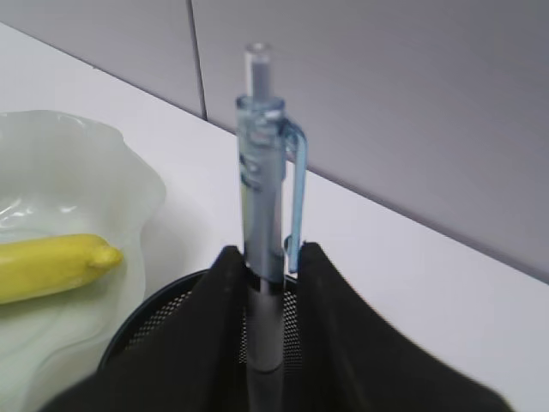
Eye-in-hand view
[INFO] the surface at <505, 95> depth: 215mm
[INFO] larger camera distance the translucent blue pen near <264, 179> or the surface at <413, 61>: The surface at <413, 61>
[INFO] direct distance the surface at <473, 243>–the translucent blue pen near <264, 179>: 229mm
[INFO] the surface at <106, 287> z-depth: 243mm
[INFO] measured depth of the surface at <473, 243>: 283mm
